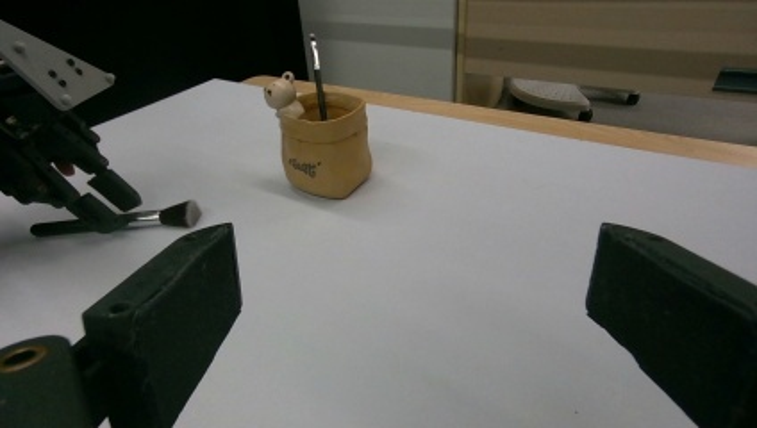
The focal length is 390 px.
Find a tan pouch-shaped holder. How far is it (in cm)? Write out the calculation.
Position in the image: (327, 161)
Opposite edges: (282, 147), (366, 143)
Apparent span = √((366 - 282)² + (147 - 143)²) = 84 px
Actual span ≈ 7.4 cm
Depth = focal length × actual span / apparent span = 390 × 7.4 / 84 = 34.4 cm
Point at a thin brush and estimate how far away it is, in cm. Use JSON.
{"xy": [179, 216], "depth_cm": 33.3}
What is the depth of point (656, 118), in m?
1.773
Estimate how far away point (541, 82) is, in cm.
191.3
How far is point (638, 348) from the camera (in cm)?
8.3
